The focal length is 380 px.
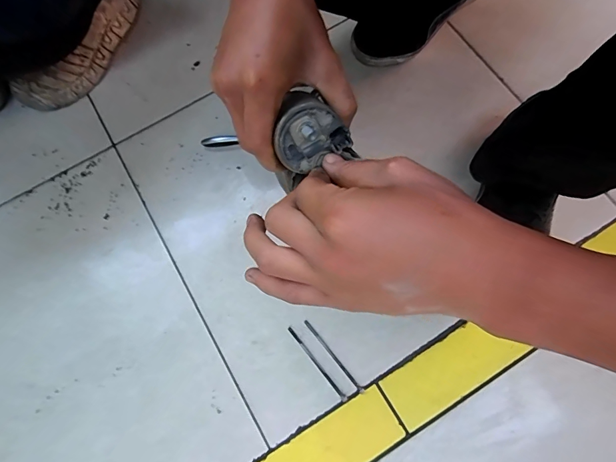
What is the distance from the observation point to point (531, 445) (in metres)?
0.49

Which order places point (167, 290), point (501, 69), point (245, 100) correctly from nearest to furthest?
point (245, 100) → point (167, 290) → point (501, 69)

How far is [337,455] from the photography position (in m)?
0.49

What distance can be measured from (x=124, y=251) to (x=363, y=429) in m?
0.43

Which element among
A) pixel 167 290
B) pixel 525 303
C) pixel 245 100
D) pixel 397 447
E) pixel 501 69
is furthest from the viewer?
pixel 501 69

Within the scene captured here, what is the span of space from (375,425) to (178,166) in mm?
480

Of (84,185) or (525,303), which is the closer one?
(525,303)

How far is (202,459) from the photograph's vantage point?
495mm

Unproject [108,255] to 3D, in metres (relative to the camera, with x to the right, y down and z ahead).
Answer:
(-0.303, 0.037, 0.578)

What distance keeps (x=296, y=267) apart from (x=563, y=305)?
13.4cm

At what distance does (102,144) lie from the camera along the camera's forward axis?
2.052 ft

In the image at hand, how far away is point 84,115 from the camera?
645 mm

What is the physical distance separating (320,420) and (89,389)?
1.041ft

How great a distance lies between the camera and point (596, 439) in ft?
1.61

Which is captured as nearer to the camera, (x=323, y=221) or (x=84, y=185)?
(x=323, y=221)

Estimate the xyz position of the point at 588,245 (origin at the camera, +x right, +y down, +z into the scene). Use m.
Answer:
(0.400, 0.021, 0.544)

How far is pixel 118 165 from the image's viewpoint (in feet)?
2.02

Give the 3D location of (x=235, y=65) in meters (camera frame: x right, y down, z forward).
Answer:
(-0.049, -0.112, 0.258)

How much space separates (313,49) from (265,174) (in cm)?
32.9

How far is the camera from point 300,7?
0.869ft

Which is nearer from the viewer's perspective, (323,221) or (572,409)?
(323,221)

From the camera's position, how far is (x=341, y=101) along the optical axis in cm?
28.9

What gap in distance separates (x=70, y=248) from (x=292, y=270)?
501 mm
